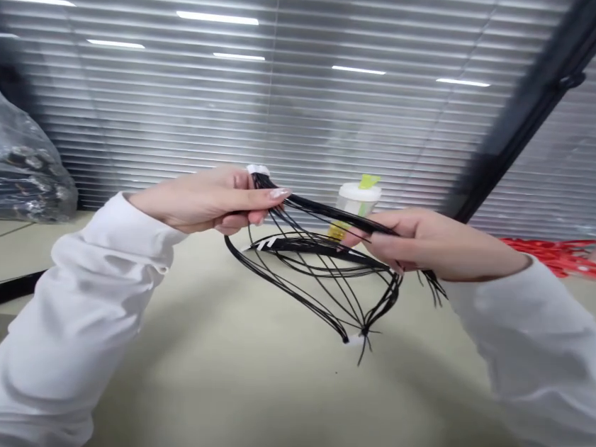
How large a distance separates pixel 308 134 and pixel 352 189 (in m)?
0.187

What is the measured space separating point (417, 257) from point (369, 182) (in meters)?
0.391

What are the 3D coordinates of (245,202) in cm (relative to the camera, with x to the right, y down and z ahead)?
(-3.9, -2.1, 16.5)

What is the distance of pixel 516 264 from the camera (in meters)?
0.168

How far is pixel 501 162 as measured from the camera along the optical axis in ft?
1.865

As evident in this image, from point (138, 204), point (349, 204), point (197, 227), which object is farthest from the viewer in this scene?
point (349, 204)

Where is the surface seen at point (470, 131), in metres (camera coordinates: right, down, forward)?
(0.370, -0.265, 0.549)

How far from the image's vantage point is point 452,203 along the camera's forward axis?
65.5 centimetres

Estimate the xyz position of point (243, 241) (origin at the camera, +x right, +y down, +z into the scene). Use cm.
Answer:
(-12.0, 5.1, 49.4)

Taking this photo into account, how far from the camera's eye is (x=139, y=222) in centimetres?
15.4

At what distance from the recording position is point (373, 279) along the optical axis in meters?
0.439

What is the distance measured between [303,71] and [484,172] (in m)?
0.497

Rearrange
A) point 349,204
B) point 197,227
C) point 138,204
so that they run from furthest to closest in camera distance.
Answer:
point 349,204 → point 197,227 → point 138,204

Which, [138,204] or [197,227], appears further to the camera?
[197,227]

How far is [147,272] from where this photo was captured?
17.7 centimetres

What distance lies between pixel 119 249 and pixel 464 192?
0.729m

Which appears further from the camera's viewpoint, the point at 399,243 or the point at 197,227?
the point at 197,227

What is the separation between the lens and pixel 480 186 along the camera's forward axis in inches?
23.80

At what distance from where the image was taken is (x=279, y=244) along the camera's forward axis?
18.65 inches

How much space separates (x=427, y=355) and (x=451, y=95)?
2.010ft

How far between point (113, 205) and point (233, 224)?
8.7cm

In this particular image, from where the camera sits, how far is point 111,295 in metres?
0.152
